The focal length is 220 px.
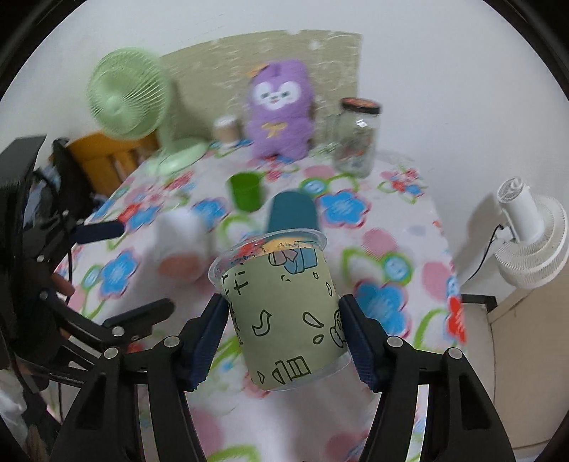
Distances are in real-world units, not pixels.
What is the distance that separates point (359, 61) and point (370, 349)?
1.645 feet

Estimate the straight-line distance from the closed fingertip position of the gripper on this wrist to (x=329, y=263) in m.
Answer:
0.148

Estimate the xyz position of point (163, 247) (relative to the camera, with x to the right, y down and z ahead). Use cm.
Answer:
(-13.1, 0.5, 21.6)

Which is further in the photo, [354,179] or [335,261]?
[354,179]

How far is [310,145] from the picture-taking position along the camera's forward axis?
48.0 cm

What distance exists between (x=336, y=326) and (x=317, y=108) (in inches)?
18.85

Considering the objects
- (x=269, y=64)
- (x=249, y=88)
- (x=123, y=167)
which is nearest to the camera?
(x=269, y=64)

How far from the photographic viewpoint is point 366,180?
0.380 metres

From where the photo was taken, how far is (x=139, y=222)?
337mm

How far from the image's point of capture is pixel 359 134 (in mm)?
318

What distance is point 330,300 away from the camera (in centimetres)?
10.3

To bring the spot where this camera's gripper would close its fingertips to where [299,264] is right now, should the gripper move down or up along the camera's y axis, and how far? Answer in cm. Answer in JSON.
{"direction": "up", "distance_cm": 2.6}

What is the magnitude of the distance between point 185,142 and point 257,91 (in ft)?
0.837

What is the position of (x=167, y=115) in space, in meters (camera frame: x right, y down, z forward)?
(-0.271, -0.298, 0.397)

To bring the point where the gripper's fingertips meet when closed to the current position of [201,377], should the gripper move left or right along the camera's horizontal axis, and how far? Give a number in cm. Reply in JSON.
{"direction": "left", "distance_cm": 3.4}

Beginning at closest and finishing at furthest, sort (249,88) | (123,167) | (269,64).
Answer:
(269,64)
(249,88)
(123,167)

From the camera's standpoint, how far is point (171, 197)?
0.375 metres

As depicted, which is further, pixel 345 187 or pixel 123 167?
pixel 123 167

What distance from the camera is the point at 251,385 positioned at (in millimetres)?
176

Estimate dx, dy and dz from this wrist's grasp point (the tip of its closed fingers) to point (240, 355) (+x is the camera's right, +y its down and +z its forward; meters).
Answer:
(-0.044, 0.077, 0.068)

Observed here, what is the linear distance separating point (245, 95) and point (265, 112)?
12.5 cm

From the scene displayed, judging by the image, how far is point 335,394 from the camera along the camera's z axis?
0.166 meters

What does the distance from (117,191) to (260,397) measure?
1.777 ft

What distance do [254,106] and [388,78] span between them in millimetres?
296

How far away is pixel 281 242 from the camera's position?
10.6 centimetres

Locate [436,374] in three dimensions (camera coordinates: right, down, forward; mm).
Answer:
(59, 51, 57)

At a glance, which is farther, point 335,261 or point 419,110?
point 419,110
